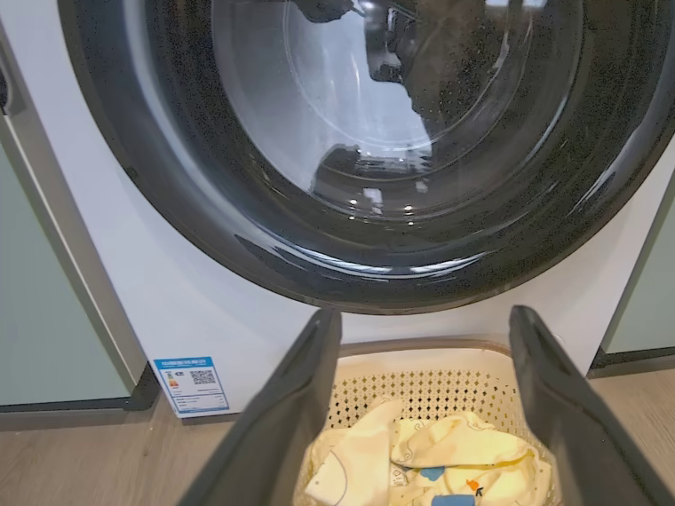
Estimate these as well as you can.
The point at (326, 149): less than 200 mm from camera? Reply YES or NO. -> NO
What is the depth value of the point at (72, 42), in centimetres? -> It's 32.8 cm away.
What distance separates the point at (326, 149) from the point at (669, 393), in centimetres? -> Looks like 65.0 cm.
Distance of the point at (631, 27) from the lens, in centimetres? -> Around 30.0 cm.
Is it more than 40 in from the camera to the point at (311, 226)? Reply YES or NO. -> NO
